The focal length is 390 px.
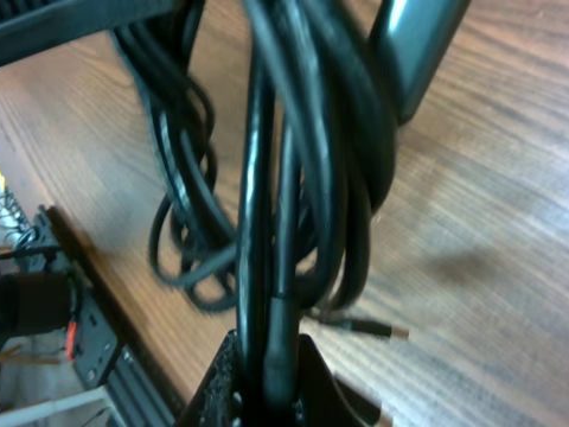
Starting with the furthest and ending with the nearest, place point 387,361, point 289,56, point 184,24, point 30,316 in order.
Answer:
1. point 30,316
2. point 387,361
3. point 184,24
4. point 289,56

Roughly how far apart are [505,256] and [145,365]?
12.84 inches

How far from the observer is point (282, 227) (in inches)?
2.77

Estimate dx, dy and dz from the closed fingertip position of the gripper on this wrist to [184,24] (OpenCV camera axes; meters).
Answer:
(-0.028, -0.089, 0.015)

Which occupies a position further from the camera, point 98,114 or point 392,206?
point 98,114

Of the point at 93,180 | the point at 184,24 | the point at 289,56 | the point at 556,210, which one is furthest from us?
the point at 93,180

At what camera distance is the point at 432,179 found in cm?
24.0

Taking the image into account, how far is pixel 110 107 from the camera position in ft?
1.513

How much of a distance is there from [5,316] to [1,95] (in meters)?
0.512

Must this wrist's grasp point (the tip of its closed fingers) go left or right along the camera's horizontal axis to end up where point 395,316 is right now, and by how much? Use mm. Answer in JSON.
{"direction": "right", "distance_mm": 71}

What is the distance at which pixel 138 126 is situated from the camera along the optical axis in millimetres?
423

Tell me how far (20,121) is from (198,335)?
0.511m

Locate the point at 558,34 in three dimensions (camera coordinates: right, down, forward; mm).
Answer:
(150, -98, 208)

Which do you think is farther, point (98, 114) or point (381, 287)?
point (98, 114)

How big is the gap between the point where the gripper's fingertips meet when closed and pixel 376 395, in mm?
184

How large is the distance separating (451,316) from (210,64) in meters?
0.298

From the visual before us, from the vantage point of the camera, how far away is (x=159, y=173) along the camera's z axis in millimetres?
395

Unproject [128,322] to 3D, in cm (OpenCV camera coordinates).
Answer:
(-16.3, 11.4, 40.1)

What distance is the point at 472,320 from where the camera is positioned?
220 mm

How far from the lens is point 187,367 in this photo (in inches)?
13.58

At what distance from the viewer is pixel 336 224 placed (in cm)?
6.8

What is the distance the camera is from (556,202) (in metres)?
0.203

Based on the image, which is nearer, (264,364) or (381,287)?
(264,364)

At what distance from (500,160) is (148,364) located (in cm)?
34.9

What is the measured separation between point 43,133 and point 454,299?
0.589 metres

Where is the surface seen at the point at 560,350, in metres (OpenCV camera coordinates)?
(0.141, 0.070, 0.196)

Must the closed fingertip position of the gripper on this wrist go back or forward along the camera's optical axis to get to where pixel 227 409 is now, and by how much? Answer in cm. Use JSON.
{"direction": "back", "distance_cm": 3.6}
